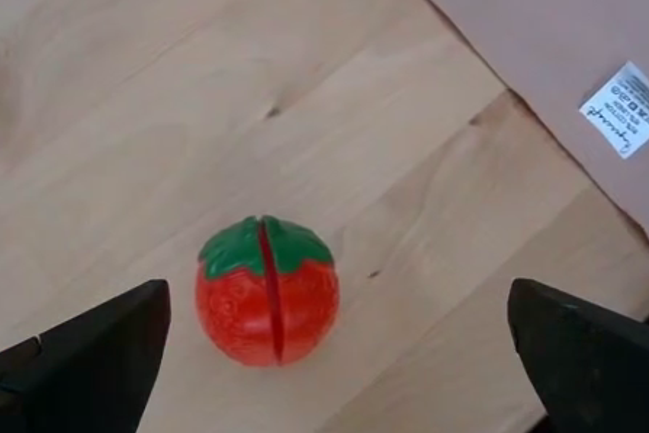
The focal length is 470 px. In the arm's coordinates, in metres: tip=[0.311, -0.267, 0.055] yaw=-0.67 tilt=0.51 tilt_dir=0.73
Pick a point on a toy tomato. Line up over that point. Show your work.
Toy tomato: pixel (267, 294)
Where the gripper would land: (313, 297)
Gap right in the picture: about -0.013 m
Gap up in the picture: about 0.000 m
Picture right, in the arm's axes = (cos(yaw), sin(yaw)) = (cos(-0.67), sin(-0.67)) = (0.784, -0.621)
Picture up, in the arm's axes = (-sin(yaw), cos(yaw)) = (0.621, 0.784)
Move = gap right * picture right + gap up * picture up = -0.013 * (0.784, -0.621) + 0.000 * (0.621, 0.784) = (-0.010, 0.008) m
Goal = tip + move = (0.311, -0.267) + (-0.010, 0.008) = (0.301, -0.259) m
Length of the move = sqrt((-0.010)^2 + 0.008^2) = 0.013 m
Lined up already (within 0.02 m)? 0.013 < 0.02, so yes
